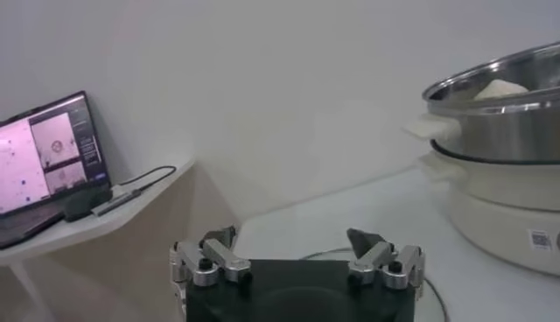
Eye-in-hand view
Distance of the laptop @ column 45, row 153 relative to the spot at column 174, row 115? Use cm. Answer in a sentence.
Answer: As the crow flies, the spot at column 174, row 115 to the laptop @ column 45, row 153 is 34.6 cm.
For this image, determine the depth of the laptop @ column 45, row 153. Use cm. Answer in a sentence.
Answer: The estimated depth of the laptop @ column 45, row 153 from the camera is 72.4 cm.
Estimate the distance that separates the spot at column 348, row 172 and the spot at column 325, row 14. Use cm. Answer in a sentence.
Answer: The real-world distance between the spot at column 348, row 172 and the spot at column 325, row 14 is approximately 37.2 cm.
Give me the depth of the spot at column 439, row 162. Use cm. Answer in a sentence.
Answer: The photo places the spot at column 439, row 162 at a depth of 39.5 cm.
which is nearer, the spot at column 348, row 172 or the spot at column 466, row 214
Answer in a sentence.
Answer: Between the spot at column 348, row 172 and the spot at column 466, row 214, the one closer to the camera is the spot at column 466, row 214.
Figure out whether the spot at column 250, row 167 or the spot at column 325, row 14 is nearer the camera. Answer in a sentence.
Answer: Of the spot at column 325, row 14 and the spot at column 250, row 167, the lower depth value goes to the spot at column 325, row 14.
